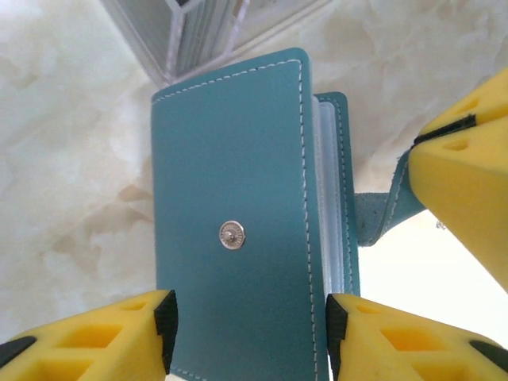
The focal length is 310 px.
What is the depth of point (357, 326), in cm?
7.0
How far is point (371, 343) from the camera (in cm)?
6.3
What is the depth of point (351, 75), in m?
0.143
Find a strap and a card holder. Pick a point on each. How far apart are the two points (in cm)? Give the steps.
Strap: pixel (402, 208), depth ≈ 9.7 cm
Card holder: pixel (246, 142), depth ≈ 9.3 cm
Difference across the image ≈ 5.3 cm
Depth difference = 9.7 - 9.3 = 0.4 cm
Total distance = √(difference across the image² + depth difference²) = √(5.3² + 0.4²) = 5.3 cm
